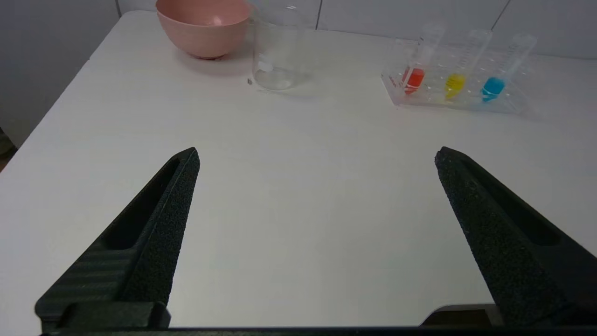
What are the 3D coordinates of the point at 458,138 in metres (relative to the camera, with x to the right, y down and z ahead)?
(0.241, -0.040, 0.443)

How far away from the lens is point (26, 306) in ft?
0.792

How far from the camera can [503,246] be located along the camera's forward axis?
8.0cm

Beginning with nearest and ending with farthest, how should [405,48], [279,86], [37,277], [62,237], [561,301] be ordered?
[561,301]
[37,277]
[62,237]
[279,86]
[405,48]

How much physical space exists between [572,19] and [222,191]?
0.847 m

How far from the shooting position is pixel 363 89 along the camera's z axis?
1.619 feet

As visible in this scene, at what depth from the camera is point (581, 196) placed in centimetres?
40.2

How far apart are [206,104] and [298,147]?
5.76 inches

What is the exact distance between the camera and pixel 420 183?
0.379m

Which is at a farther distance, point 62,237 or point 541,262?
point 62,237

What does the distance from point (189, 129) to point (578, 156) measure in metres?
0.575

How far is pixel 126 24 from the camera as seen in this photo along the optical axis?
528 millimetres

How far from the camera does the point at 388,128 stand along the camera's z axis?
0.439 metres

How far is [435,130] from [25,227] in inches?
19.96

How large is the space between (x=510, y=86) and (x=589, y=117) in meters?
0.137

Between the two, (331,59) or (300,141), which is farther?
(331,59)

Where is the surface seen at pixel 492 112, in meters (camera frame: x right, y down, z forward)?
(0.329, -0.089, 0.499)

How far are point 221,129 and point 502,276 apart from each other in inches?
14.11

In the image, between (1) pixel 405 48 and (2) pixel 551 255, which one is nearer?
(2) pixel 551 255

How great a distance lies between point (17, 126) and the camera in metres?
0.862

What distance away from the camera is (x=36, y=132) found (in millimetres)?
353

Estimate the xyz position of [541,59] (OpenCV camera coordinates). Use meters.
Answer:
(0.539, -0.232, 0.652)

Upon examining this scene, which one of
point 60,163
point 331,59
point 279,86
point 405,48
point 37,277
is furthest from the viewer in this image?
point 405,48
